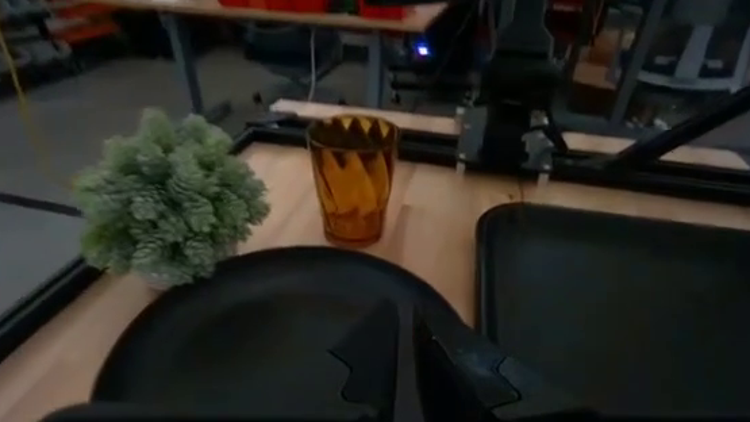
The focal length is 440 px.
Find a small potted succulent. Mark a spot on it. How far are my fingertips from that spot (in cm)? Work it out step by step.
Where the fingertips would meet: at (412, 324), depth ≈ 11.0 cm
Small potted succulent: at (172, 203), depth ≈ 31.4 cm
Forward = object depth - fingertip depth = 31.4 - 11.0 = 20.4 cm
Right of the fingertips ≈ -15.4 cm
Down from the fingertips ≈ -5.1 cm
Distance = √(forward² + right² + down²) = √(20.4² + (-15.4)² + (-5.1)²) = 26.1 cm
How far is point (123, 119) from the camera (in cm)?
296.2
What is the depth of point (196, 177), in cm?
31.8
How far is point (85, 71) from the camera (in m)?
3.831
